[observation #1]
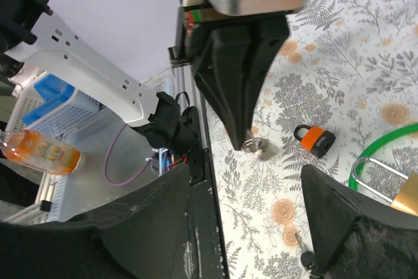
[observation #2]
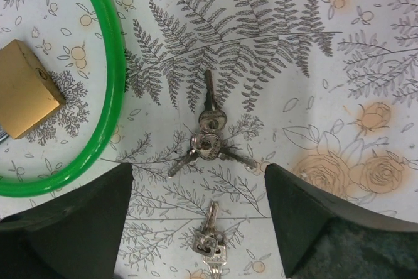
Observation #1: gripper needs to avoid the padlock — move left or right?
left
